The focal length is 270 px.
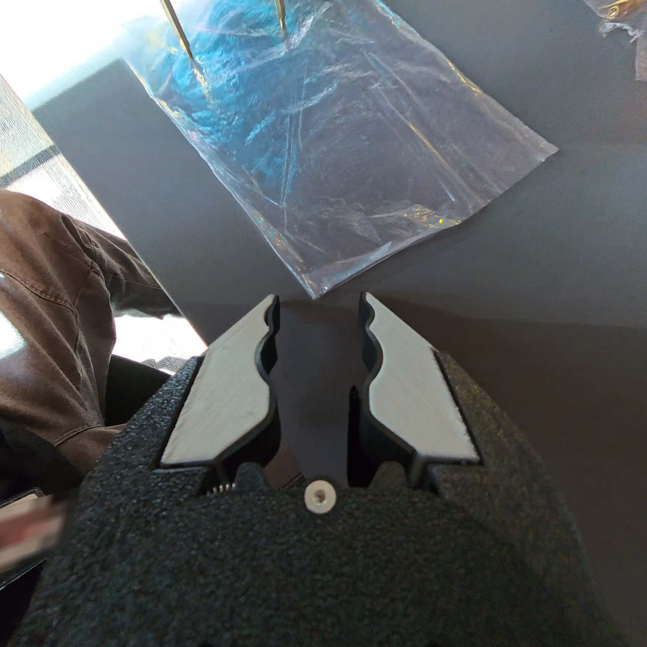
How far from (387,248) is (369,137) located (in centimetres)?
7.7

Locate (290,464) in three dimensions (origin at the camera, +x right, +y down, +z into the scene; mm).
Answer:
(-17, 73, 141)

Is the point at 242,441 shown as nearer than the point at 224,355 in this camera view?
Yes

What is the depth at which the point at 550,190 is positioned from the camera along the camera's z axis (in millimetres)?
159

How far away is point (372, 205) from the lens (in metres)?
0.165

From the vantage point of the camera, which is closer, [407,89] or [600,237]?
[600,237]

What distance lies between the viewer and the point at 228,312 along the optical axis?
0.519 feet

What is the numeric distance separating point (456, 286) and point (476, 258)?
0.069 ft

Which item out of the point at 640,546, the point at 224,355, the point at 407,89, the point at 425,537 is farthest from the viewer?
the point at 407,89

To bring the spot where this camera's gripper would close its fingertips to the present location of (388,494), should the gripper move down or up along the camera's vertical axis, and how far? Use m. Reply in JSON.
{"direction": "down", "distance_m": 0.048}

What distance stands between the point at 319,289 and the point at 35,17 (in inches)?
12.67

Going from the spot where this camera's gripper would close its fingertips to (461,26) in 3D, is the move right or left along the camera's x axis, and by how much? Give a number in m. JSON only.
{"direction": "right", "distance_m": 0.095}

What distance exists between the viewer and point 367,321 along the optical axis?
125 millimetres

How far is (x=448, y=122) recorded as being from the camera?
17.2cm

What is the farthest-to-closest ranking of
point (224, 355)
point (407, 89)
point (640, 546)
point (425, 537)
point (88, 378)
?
1. point (88, 378)
2. point (407, 89)
3. point (640, 546)
4. point (224, 355)
5. point (425, 537)

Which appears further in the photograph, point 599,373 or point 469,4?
point 469,4

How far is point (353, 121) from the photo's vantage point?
0.580 ft

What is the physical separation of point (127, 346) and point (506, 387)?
110.3cm

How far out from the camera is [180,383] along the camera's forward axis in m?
0.081

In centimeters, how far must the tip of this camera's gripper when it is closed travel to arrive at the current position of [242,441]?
9.9

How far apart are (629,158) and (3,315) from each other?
0.405m

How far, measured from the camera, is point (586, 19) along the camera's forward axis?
0.180 m

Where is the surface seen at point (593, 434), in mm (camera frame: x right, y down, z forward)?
(133, 55, 134)

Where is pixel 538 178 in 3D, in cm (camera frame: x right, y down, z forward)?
(12.8, -8.6, 16.1)

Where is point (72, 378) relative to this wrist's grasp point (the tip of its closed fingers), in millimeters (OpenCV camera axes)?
(-219, 63, 86)

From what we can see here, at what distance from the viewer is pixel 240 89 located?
0.617 feet
